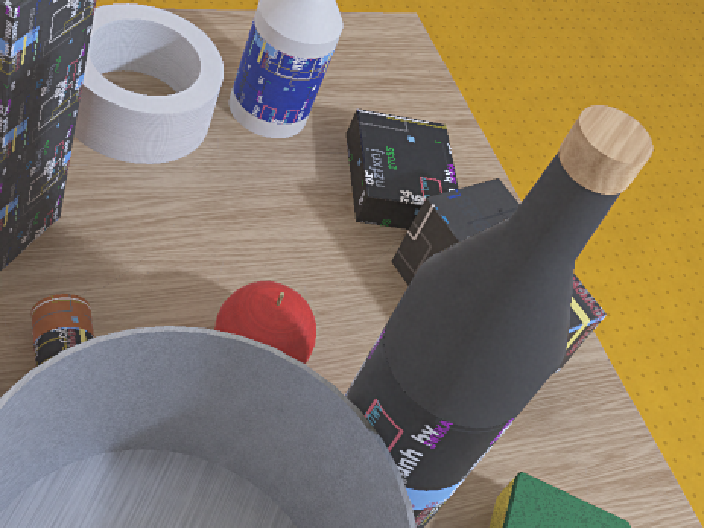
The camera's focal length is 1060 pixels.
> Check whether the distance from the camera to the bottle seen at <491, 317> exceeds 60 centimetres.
Nope
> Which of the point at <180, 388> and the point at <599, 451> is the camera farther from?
The point at <599, 451>
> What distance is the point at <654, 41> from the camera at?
Roughly 252.7 centimetres
